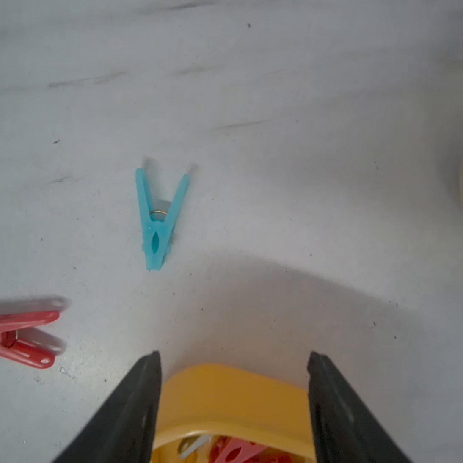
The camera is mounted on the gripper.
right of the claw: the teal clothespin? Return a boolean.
false

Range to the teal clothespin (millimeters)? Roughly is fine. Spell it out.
one hundred sixty-seven millimetres

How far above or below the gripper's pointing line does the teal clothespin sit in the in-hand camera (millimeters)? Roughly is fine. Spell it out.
up: three millimetres

